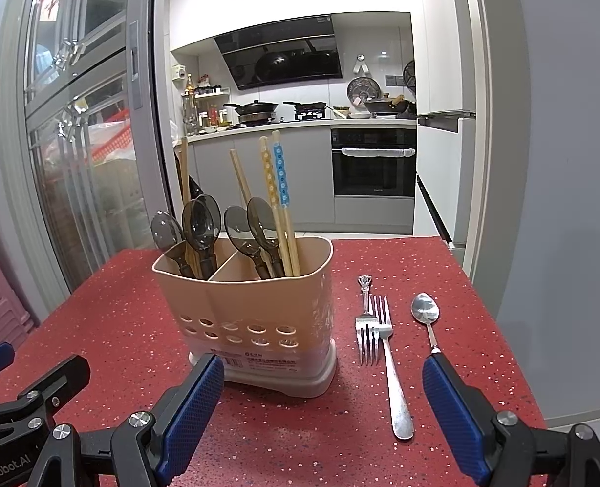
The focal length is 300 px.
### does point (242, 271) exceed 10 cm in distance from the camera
yep

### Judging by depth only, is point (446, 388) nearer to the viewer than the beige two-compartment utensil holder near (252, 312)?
yep

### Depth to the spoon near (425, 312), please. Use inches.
13.1 in

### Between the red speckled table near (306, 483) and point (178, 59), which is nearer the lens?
the red speckled table near (306, 483)

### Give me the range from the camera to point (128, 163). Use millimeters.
752 mm

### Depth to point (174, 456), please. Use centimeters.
6.2 cm

